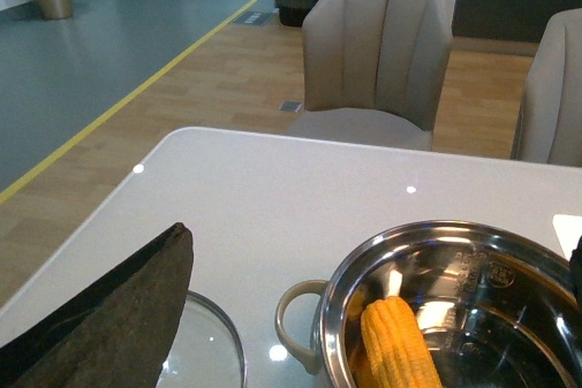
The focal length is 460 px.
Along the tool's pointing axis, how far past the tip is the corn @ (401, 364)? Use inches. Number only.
5.3
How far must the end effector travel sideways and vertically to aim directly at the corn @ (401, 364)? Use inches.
1.5 to the right / 9.4 down
